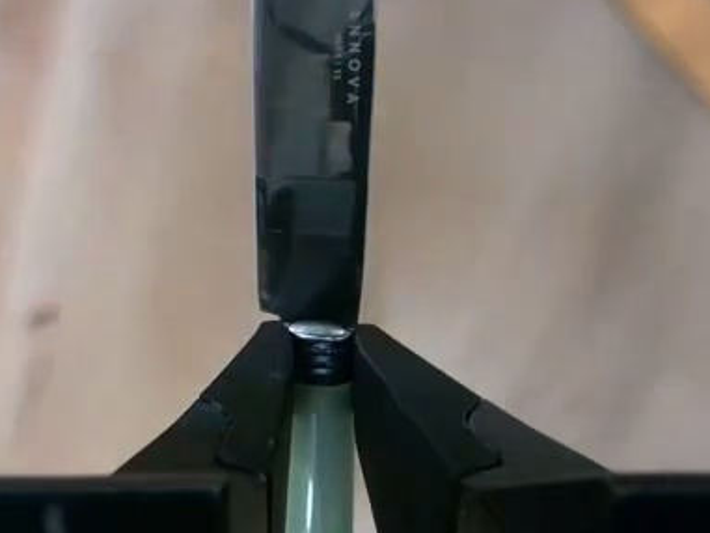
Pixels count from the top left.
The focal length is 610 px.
The blade at (x=314, y=112) sits 8.7 cm from the camera.
Comparing the handle at (x=314, y=420) with the surface at (x=440, y=68), the object at greater depth is the surface at (x=440, y=68).
Of the surface at (x=295, y=282) and the surface at (x=436, y=517), the more distant from the viewpoint is the surface at (x=295, y=282).
Of the pair the surface at (x=366, y=478) and the surface at (x=395, y=271), the one farther out is the surface at (x=395, y=271).
The estimated depth of the surface at (x=429, y=131) from the camera is 14.4 cm.
The depth of the surface at (x=504, y=157) is 14.4 cm.
